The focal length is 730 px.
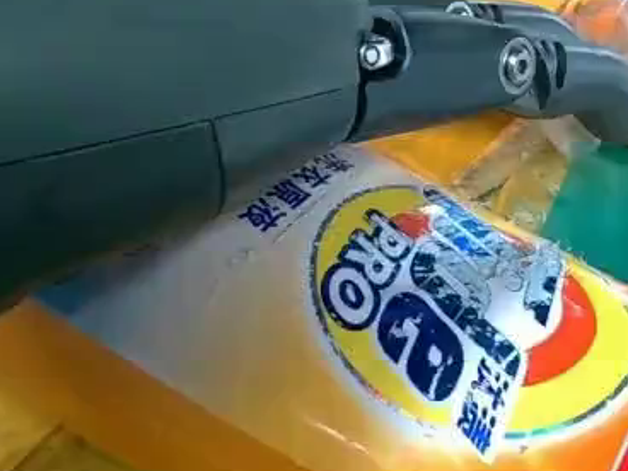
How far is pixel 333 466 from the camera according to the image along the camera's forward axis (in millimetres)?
114

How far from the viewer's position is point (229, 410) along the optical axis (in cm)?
11.9

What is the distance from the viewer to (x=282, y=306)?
0.121 m

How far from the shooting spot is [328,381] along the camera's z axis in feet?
0.384

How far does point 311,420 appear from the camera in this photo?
0.381 ft

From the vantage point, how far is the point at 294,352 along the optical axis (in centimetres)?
11.9
